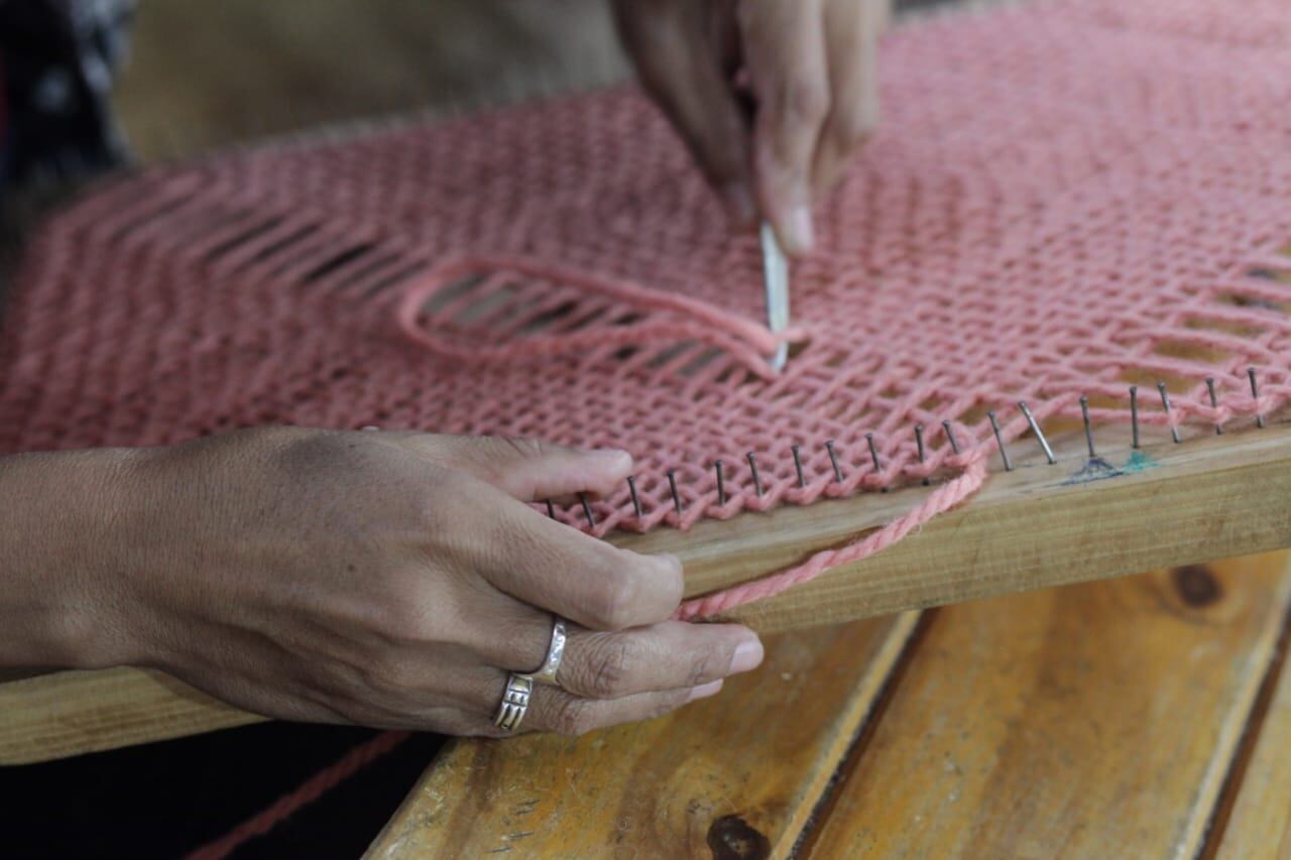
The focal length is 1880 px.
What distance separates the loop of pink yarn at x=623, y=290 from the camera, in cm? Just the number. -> 52.8
